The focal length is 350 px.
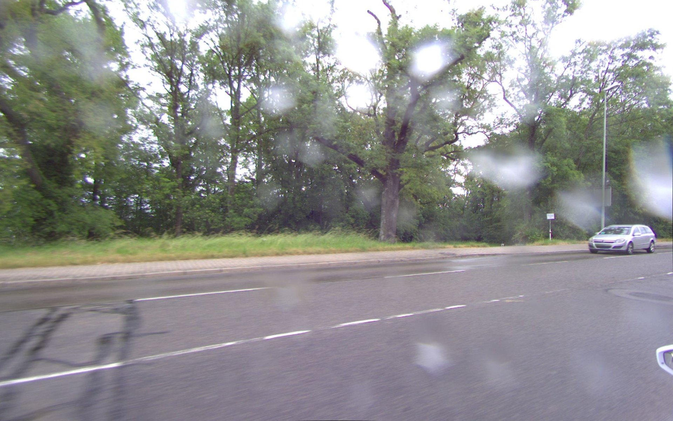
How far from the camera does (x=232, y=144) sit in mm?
27896

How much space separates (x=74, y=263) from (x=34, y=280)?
7.67ft

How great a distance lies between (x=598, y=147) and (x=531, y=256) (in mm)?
20509

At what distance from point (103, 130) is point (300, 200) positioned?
683 inches

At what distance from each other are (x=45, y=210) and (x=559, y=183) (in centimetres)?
3383

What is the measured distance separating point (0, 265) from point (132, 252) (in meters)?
3.13

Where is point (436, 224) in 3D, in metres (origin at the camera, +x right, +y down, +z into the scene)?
(21.55, 2.42, 76.56)

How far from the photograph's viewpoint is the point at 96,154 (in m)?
14.9

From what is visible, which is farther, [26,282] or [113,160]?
[113,160]

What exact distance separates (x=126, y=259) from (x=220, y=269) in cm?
331

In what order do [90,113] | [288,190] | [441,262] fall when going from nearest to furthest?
[441,262]
[90,113]
[288,190]

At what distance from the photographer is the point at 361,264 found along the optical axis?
11.9m

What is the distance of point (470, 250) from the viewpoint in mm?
15959

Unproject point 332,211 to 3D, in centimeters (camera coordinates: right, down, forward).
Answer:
(-61, -18, 3420)

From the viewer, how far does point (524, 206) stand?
93.0 feet

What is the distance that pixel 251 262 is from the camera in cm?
1092

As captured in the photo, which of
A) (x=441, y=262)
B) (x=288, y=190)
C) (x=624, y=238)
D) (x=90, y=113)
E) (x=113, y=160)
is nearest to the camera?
(x=441, y=262)

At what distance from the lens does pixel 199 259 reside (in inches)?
456

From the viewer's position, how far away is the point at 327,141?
19576 mm

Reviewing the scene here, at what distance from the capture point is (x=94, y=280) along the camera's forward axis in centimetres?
831

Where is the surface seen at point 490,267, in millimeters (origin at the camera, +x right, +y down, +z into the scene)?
(4648, 1616, 10570)

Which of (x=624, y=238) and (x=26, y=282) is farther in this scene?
(x=624, y=238)

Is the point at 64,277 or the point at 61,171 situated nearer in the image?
the point at 64,277
